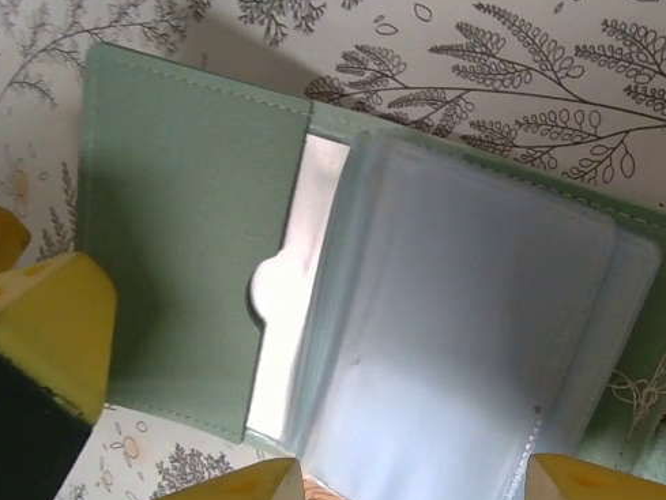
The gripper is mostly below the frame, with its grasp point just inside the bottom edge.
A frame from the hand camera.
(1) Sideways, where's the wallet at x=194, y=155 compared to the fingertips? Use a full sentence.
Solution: Seen from the wrist camera, the wallet at x=194, y=155 is offset from the fingertips by 5.7cm left.
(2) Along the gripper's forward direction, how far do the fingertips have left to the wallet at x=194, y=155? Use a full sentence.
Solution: Along the gripper's pointing direction, the wallet at x=194, y=155 lies ahead of the fingertips by 7.0cm.
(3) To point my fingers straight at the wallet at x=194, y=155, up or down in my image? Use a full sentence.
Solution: Seen from the hand camera, aiming at the wallet at x=194, y=155 calls for a shift up.
